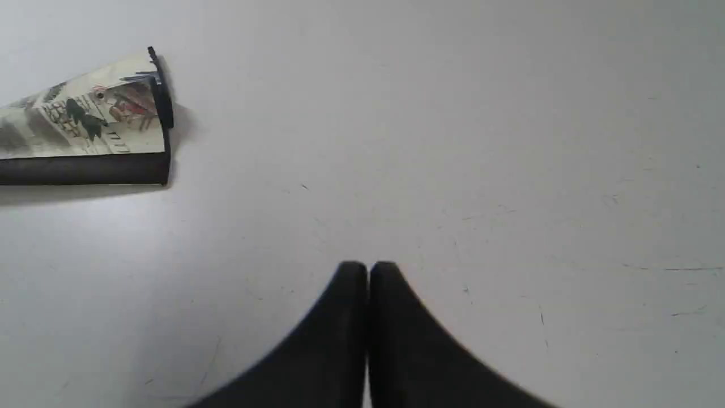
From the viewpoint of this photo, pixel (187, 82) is 45.7 cm away.
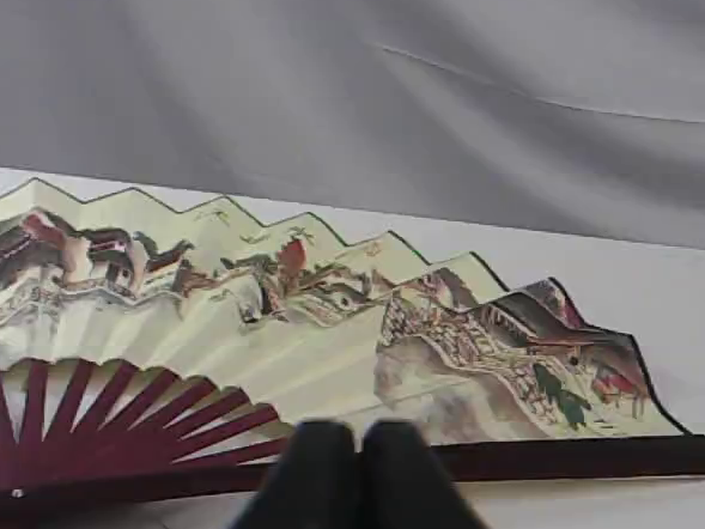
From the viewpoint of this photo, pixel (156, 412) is 45.5 cm away.
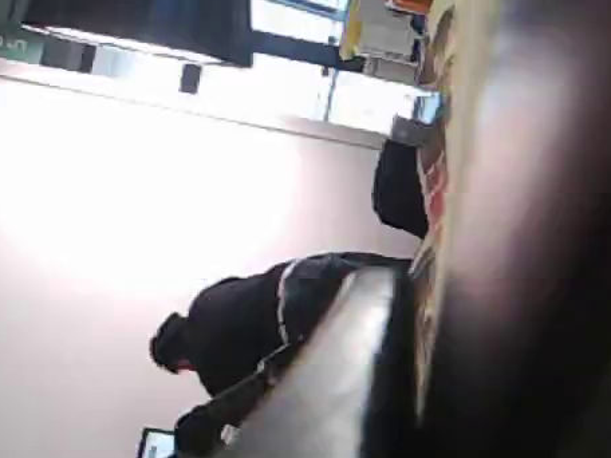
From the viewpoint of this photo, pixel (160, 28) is 381.2 cm away.
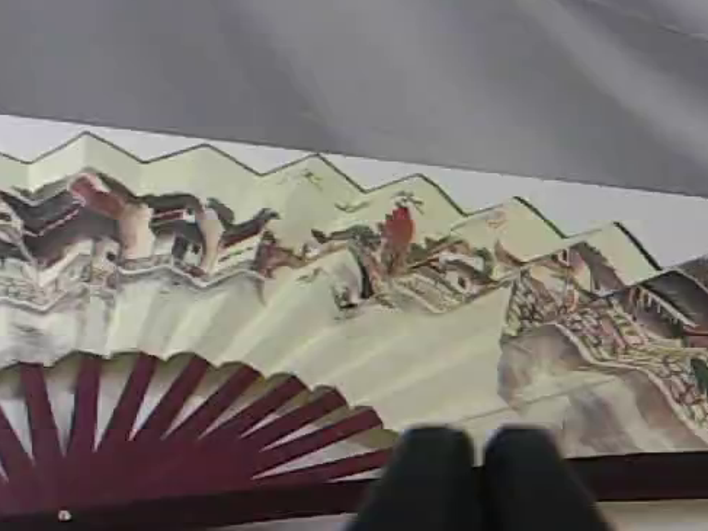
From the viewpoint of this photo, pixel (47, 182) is 63.2 cm away.
